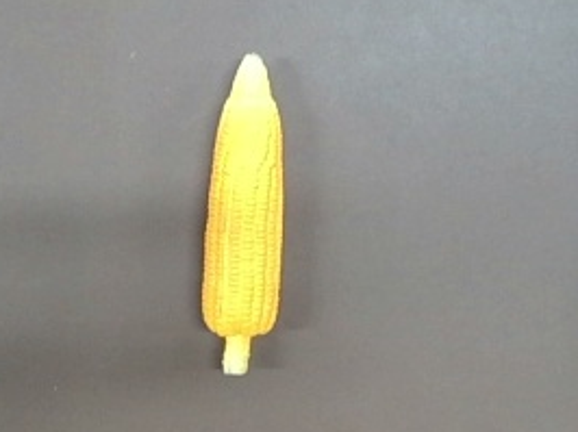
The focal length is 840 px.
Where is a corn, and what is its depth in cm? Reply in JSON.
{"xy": [244, 231], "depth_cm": 52.7}
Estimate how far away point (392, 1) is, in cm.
53.9
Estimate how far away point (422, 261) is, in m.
0.572
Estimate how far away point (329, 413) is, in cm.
59.8
